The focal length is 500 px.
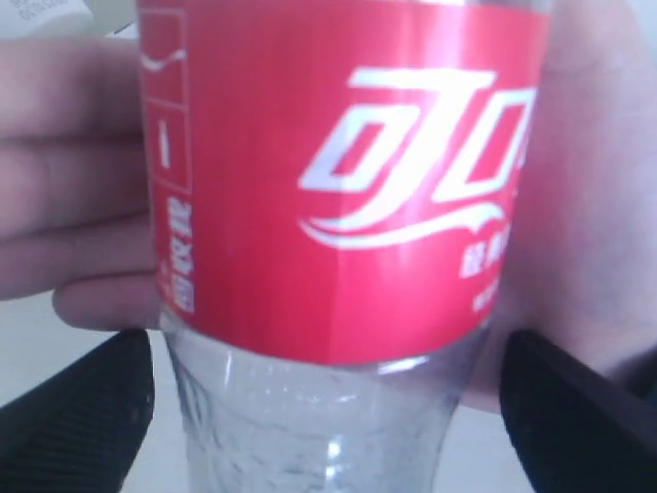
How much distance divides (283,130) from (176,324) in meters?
0.042

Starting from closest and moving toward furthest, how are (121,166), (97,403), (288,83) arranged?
(288,83) < (97,403) < (121,166)

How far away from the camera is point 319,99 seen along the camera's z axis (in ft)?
0.212

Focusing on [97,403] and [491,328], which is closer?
[97,403]

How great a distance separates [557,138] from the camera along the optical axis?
90 millimetres

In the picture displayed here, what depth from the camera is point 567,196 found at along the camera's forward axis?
93mm

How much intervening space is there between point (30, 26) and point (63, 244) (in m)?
0.091

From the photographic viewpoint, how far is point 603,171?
89 mm

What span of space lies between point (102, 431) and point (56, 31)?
13.7 cm

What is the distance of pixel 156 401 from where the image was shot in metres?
0.106

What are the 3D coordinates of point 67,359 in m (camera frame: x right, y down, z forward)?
(-0.120, 0.061, 0.235)

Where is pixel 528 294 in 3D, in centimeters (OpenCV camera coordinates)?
(4.1, 1.4, 10.5)

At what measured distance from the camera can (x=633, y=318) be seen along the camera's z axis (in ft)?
0.323

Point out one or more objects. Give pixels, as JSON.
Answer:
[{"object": "red-labelled bottle", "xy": [339, 185]}]

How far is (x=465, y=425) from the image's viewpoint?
0.822 feet

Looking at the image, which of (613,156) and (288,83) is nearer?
(288,83)

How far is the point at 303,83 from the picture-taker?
0.210 feet

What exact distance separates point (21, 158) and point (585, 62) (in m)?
0.102
